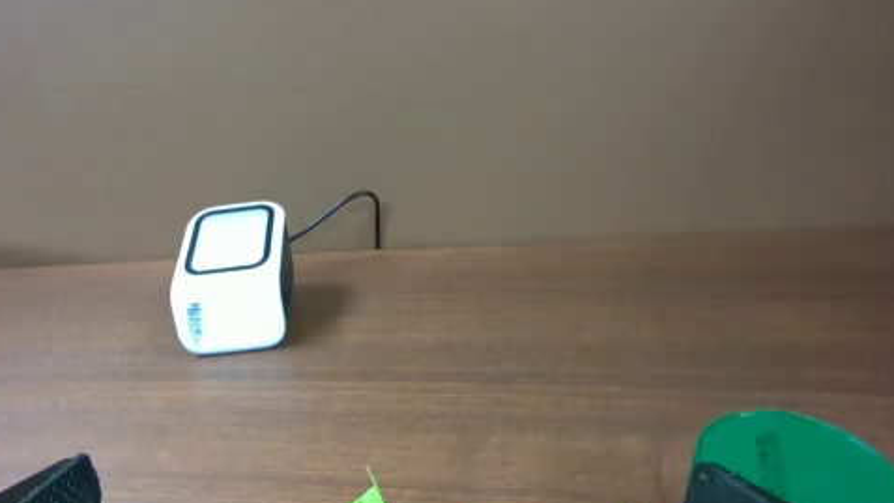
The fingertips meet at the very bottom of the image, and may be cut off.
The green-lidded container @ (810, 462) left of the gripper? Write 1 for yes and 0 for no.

0

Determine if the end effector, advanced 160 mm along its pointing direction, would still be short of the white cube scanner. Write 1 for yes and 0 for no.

1

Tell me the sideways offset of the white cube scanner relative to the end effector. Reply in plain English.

I'd say 128 mm to the left.

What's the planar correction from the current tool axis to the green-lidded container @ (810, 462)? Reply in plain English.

You'd move 151 mm to the right and 83 mm down.

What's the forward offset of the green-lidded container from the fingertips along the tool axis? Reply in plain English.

The green-lidded container: 97 mm.

